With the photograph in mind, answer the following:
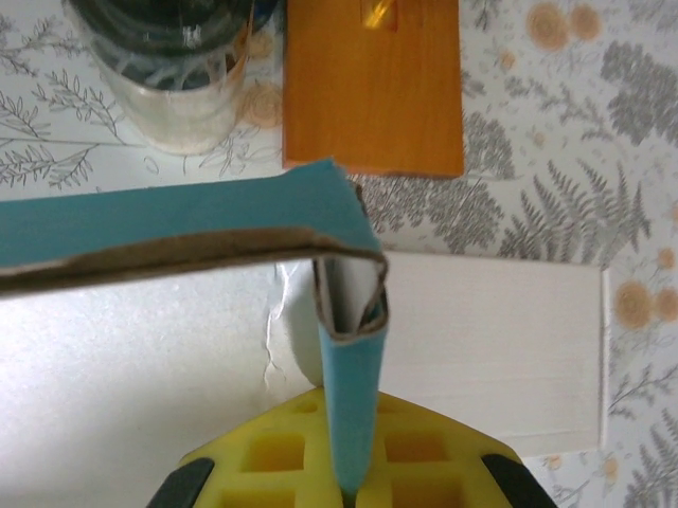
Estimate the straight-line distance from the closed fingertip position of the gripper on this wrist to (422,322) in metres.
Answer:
0.160

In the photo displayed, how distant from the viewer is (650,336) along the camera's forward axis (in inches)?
13.57

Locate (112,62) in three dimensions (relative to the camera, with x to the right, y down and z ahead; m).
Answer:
(-0.081, -0.068, 0.145)

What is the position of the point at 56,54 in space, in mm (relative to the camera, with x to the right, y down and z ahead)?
(-157, -110, 225)

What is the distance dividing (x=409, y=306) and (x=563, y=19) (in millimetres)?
281

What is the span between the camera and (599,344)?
0.943 feet

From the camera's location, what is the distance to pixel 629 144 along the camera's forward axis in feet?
1.150

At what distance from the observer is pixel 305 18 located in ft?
0.824

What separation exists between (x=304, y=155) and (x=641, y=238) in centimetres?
29.9

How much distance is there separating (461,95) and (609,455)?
11.86 inches

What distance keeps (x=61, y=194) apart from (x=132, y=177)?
0.037 metres

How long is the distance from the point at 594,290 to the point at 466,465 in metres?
0.278

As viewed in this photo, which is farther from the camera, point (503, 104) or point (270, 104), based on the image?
point (503, 104)

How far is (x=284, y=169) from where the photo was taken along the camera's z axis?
261mm

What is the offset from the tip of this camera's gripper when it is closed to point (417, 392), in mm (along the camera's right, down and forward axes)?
(43, 46, 150)

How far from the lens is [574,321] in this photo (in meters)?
0.282

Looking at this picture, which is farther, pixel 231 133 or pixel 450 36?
pixel 450 36

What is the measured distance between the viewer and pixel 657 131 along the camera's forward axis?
362mm

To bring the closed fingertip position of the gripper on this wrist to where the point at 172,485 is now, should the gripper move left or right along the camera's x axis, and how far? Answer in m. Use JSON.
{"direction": "left", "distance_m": 0.025}

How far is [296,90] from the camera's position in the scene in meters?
0.247

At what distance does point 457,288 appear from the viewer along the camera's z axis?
25.5cm

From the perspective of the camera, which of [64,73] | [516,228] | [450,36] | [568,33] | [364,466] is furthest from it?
[568,33]

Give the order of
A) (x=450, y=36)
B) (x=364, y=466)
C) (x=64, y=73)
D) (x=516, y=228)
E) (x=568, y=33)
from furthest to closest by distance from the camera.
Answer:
1. (x=568, y=33)
2. (x=516, y=228)
3. (x=450, y=36)
4. (x=64, y=73)
5. (x=364, y=466)

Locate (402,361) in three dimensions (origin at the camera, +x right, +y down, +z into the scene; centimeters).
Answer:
(3.5, 6.3, 24.1)

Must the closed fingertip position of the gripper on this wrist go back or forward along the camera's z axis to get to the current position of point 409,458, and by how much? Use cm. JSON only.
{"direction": "back", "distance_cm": 2.1}

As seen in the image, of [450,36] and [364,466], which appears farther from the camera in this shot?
[450,36]

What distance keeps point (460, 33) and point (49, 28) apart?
0.264 m
